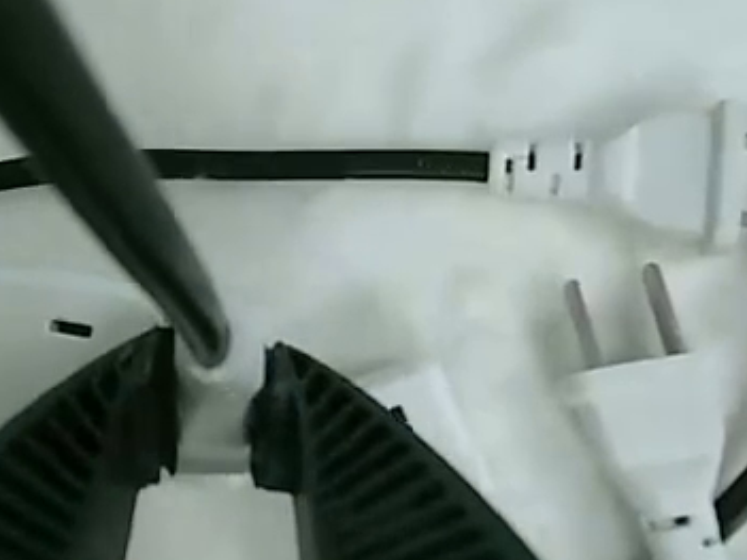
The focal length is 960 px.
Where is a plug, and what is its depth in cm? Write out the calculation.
Position in the image: (652, 416)
Endpoints: (603, 460), (721, 434)
Size in the image = √((721 - 603)² + (460 - 434)²) = 121 px
Physical size ≈ 1.9 cm
Depth = focal length × physical size / size in the image = 960 × 1.9 / 121 = 15.1 cm
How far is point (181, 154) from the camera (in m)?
0.177
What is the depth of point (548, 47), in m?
0.170
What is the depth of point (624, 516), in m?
0.160
